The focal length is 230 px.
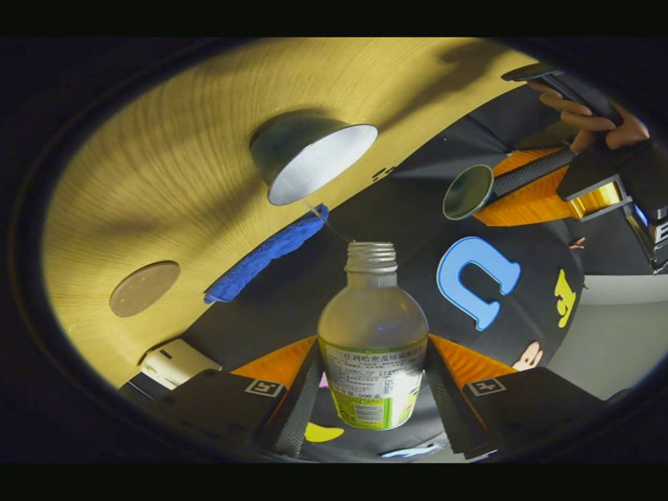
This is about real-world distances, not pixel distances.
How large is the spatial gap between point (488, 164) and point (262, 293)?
761mm

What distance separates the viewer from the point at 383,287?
114 mm

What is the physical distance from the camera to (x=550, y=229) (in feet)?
1.49

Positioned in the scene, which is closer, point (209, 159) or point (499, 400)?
point (499, 400)

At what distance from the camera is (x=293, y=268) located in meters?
0.57

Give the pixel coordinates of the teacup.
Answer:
(305,161)

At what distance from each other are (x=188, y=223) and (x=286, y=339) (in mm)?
441

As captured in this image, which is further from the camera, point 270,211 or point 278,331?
point 278,331

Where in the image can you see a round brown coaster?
(144, 288)

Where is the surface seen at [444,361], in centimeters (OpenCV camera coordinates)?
(5.4, 6.5, 8.9)

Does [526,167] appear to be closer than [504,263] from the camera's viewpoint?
Yes

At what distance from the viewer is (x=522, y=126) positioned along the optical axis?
358 mm

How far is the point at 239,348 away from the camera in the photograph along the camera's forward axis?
494 millimetres

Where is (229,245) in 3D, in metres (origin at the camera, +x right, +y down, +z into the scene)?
(-0.152, -0.009, 0.292)

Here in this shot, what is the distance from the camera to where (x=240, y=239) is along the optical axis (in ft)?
1.02

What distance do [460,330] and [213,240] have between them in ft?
2.00

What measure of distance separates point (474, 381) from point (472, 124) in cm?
73.5

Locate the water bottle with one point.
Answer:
(371, 354)

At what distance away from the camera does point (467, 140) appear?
1.630 feet

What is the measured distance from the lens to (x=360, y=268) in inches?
4.55
